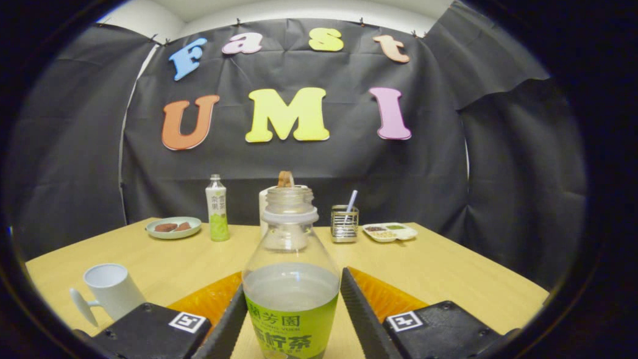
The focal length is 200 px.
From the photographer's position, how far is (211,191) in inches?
19.01

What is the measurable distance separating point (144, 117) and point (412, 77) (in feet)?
4.54

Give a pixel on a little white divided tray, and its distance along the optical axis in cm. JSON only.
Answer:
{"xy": [389, 231], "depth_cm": 55.9}

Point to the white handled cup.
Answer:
(110,289)

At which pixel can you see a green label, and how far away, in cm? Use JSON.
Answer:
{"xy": [293, 331], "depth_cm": 8.6}

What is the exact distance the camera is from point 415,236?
53.2 centimetres

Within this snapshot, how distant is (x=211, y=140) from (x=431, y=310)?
0.86 metres

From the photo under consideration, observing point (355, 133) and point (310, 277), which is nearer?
point (310, 277)

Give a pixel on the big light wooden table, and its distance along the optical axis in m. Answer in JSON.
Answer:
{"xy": [451, 269], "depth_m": 0.292}

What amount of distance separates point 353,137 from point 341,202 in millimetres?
295

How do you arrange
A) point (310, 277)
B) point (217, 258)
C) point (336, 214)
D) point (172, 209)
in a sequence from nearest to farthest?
point (310, 277)
point (217, 258)
point (336, 214)
point (172, 209)

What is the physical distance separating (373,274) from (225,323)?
0.33 m

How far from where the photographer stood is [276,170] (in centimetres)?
72.7

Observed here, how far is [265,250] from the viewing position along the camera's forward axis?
10.9cm

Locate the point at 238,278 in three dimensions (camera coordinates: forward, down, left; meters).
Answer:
(0.122, 0.085, 0.060)

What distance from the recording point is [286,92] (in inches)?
29.57

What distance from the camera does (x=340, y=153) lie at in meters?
0.74

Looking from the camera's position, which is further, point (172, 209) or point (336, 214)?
point (172, 209)

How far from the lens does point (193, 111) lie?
2.316ft

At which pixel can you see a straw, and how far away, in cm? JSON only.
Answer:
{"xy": [351, 200], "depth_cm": 60.7}

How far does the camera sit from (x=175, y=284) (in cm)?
21.9

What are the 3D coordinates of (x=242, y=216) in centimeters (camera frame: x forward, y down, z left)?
(70.7, 16.1, 29.6)
